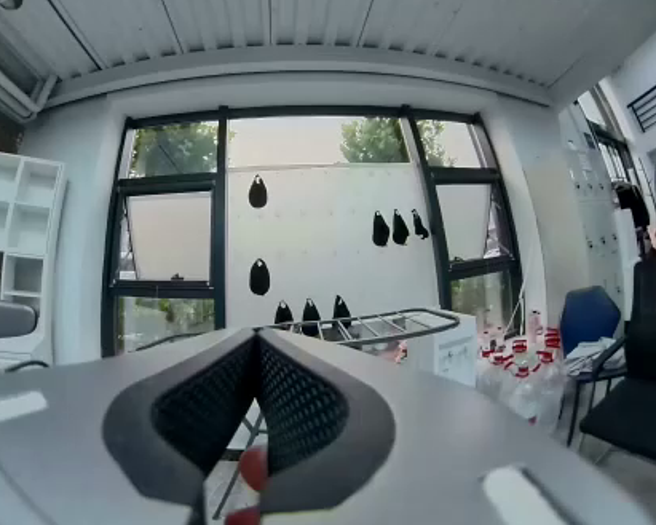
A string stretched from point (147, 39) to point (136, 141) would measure 0.90 m.
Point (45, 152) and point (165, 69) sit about 1.31 m from each other.
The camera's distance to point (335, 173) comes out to 1.88 m.
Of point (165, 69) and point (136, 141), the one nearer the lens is point (165, 69).
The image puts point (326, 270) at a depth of 1.82 m.
